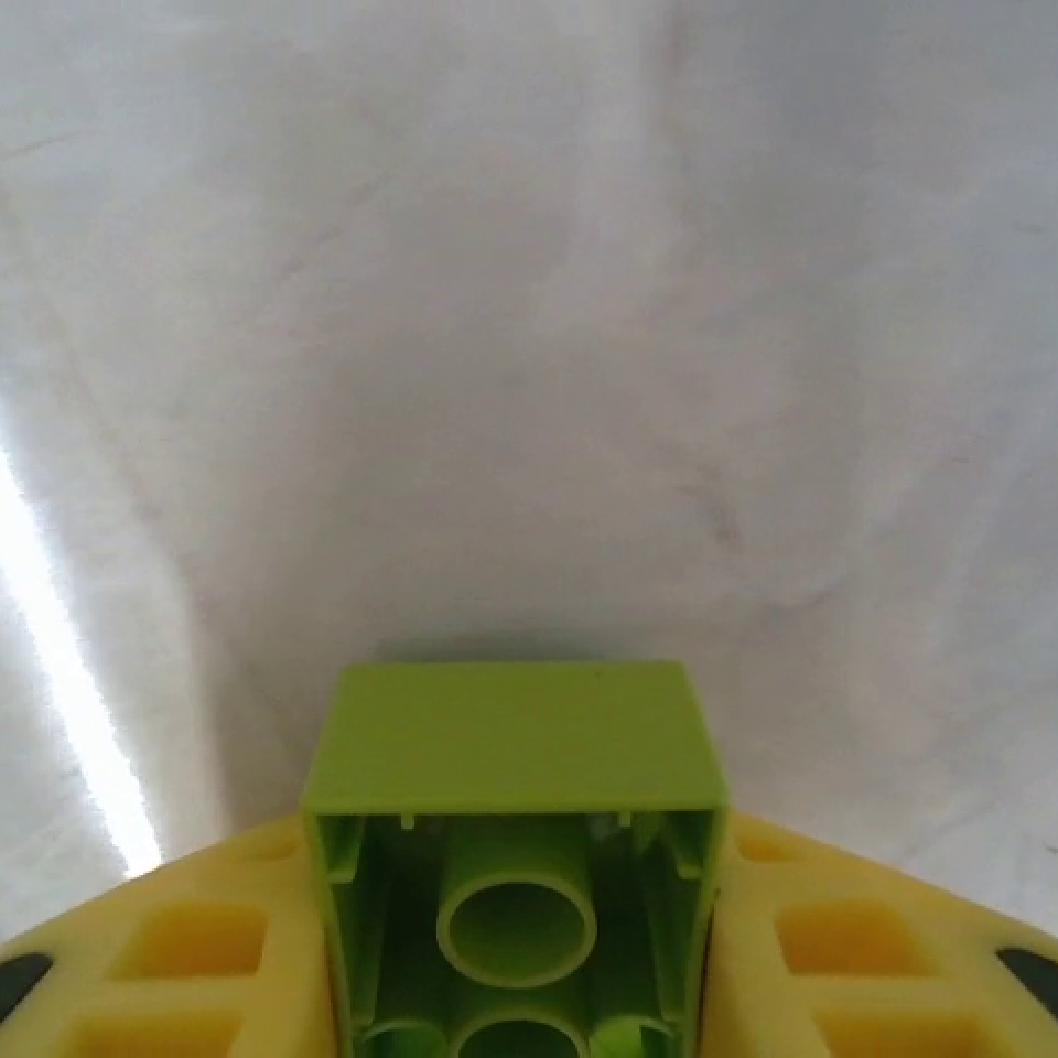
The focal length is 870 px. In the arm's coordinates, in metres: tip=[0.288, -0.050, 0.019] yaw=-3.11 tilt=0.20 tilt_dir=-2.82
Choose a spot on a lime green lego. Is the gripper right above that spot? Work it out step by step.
Lime green lego: pixel (516, 761)
Going straight down, the gripper lands at: (521, 859)
Error right in the image ≈ -0.003 m
Error up in the image ≈ 0.025 m
Image right, in the arm's axes = (cos(yaw), sin(yaw)) = (cos(-3.11), sin(-3.11)) = (-1.000, -0.032)
Image up, in the arm's axes = (-sin(yaw), cos(yaw)) = (0.032, -1.000)
Move = error right × image right + error up × image up = -0.003 × (-1.000, -0.032) + 0.025 × (0.032, -1.000) = (0.004, -0.025) m
Goal = tip + move = (0.288, -0.050) + (0.004, -0.025) = (0.292, -0.075) m
Distance to move = √(0.004² + (-0.025)²) = 0.025 m
Lined up (within 0.02 m)? 0.025 ≥ 0.02, so no
